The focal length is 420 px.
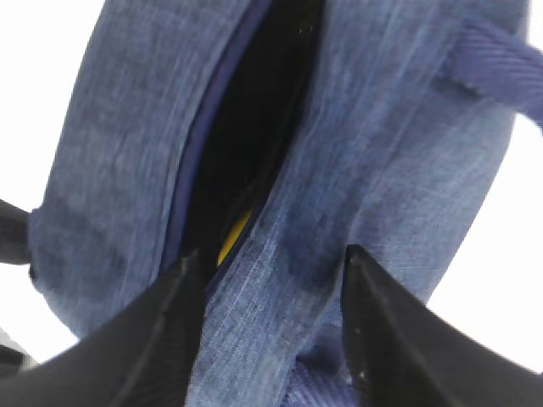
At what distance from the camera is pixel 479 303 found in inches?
10.54

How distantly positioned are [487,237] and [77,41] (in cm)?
42.0

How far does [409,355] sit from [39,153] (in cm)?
49.0

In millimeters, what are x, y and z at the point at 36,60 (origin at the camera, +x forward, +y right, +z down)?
(465, -263, -141)

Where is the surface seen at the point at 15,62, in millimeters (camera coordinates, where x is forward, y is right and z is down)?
(482, -296, -144)

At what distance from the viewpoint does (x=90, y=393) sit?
62 mm

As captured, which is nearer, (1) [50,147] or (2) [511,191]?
(2) [511,191]

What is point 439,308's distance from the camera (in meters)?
0.28

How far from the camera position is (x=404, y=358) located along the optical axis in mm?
71

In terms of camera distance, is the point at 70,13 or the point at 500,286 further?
the point at 70,13

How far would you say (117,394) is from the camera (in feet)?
0.19

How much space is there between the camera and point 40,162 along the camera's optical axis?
466 mm

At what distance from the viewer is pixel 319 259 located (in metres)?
0.13

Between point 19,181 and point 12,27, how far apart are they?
177 mm

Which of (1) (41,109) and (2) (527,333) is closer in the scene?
(2) (527,333)

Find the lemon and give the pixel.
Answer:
(231, 236)

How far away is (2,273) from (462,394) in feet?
1.90

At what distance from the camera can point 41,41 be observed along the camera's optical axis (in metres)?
0.46
